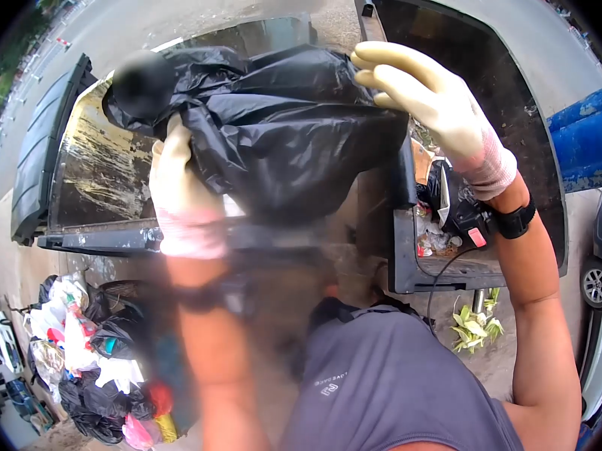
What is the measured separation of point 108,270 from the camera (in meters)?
1.599

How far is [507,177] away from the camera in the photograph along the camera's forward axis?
0.142 metres

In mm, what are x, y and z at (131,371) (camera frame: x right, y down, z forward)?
(-606, 506, 528)

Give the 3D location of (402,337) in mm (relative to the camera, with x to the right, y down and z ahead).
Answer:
(159, 174, 306)

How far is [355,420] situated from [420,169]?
1.093 m

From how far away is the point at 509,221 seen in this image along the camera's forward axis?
0.168m

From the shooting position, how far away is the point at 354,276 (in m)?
1.296

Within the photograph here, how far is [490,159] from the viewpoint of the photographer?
14.2 cm

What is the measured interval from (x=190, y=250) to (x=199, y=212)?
3.6 centimetres

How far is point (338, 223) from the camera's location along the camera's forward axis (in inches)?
54.05

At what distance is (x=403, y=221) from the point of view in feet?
1.417

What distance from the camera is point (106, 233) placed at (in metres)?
0.444

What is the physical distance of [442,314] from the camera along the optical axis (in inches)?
48.02

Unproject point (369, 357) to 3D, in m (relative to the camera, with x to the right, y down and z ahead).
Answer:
(0.098, 0.187, 0.281)
